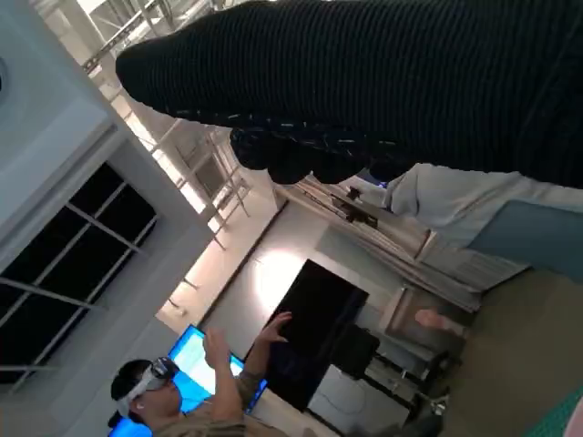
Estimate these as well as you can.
Q1. Please tell me the depth of the spot at pixel (x=247, y=40) as seen from the camera. Give it in centimetres.
A1. 7.2 cm

Q2. need distance the spot at pixel (x=264, y=39) to the glove at (x=393, y=82)
Give it in centimetres. (Use 'skip' if it's out of view.)
A2. 2.6 cm

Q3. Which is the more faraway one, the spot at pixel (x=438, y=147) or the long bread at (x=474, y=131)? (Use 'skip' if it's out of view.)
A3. skip

Q4. If you measured straight from the spot at pixel (x=299, y=81) to the spot at pixel (x=298, y=56) with a ruler, what would you get in centimetres?
A4. 0.4 cm

Q5. So how much further back is the person at (x=164, y=401) than the spot at pixel (x=357, y=48), then in centimetres? (Use 'skip' if it's out of view.)
A5. 104.9 cm

